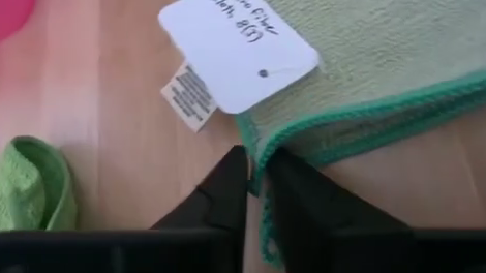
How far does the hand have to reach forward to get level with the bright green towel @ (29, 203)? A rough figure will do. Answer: roughly 16 millimetres
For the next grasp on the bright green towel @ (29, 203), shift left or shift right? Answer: left
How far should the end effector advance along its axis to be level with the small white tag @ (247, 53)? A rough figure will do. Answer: roughly 8 millimetres
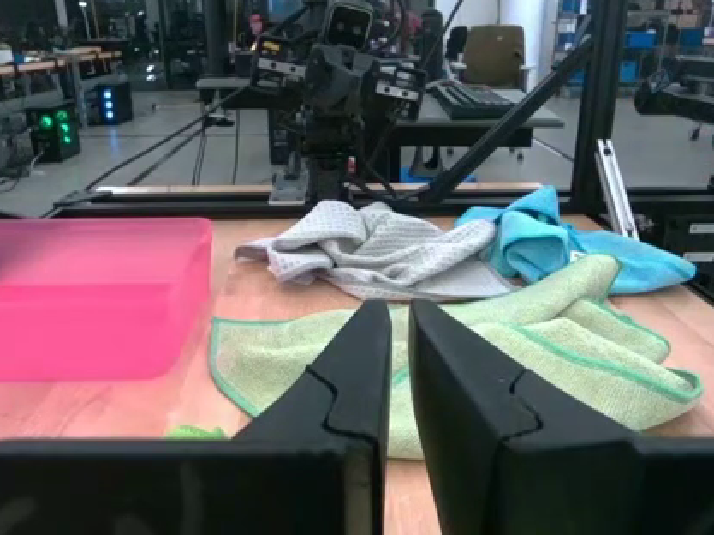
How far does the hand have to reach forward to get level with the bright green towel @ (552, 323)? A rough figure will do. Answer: roughly 246 millimetres
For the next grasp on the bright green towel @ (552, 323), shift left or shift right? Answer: right
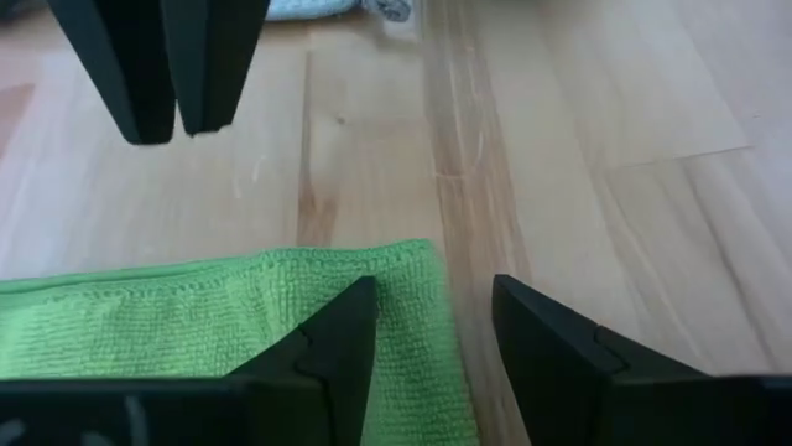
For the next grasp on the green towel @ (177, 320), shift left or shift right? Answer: left
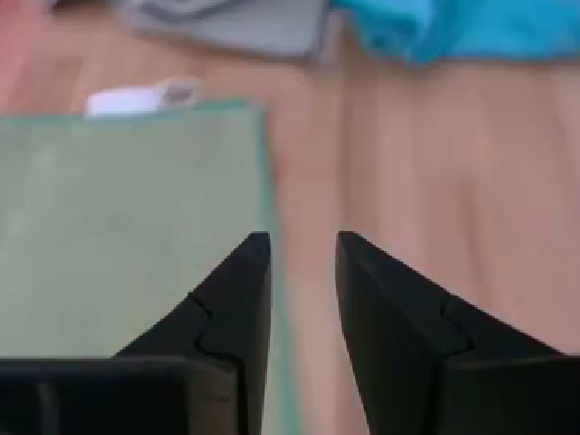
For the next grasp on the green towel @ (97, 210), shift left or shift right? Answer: left
